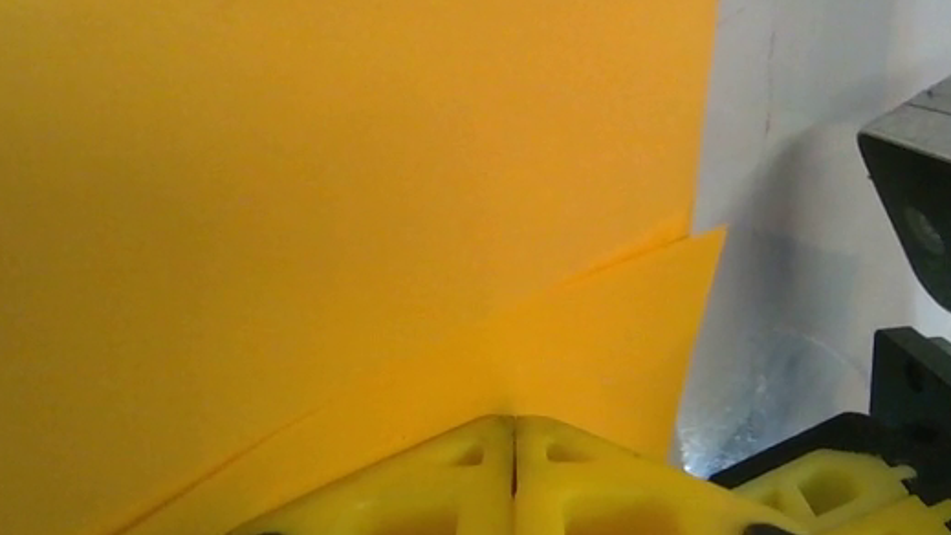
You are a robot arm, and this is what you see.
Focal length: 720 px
Seen from the gripper's frame, the fingertips reach the paper @ (319, 116) by moving 0.7 in to the left, 2.0 in up and 0.4 in back.
